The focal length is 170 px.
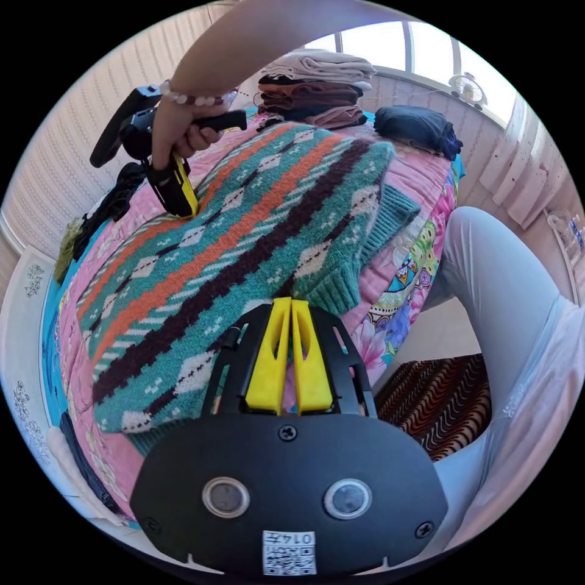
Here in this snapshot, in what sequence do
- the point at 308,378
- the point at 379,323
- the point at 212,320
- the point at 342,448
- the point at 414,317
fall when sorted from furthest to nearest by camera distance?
1. the point at 414,317
2. the point at 379,323
3. the point at 212,320
4. the point at 308,378
5. the point at 342,448

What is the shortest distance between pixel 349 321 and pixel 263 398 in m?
0.113

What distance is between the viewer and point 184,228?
0.618ft

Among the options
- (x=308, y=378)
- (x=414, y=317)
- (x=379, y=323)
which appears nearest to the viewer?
(x=308, y=378)

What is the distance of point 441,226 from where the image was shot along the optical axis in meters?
0.219

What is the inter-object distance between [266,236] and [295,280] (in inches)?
2.27

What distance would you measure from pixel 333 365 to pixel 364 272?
12.3cm

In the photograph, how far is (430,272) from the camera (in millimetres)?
219

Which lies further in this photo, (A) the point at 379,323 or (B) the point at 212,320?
(A) the point at 379,323

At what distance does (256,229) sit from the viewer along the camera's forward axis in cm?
16.9

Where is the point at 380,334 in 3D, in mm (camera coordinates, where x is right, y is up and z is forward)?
(96, -40, 174)

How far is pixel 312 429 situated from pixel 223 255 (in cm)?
16.7

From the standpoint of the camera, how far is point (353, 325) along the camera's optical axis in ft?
0.506

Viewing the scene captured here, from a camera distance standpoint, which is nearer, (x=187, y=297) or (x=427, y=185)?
(x=187, y=297)

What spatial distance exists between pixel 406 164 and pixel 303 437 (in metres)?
0.445

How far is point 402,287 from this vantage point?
7.08 inches

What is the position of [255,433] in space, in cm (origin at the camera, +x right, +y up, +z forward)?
(-1.3, -4.4, 4.5)

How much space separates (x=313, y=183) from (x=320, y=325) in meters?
0.148

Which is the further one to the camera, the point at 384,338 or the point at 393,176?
the point at 393,176

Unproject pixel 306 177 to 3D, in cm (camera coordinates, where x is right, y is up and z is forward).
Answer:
(1.3, 13.3, 16.1)

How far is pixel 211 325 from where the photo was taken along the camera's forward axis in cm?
13.6

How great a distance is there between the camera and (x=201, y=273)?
0.158 meters

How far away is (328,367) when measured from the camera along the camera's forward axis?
74mm
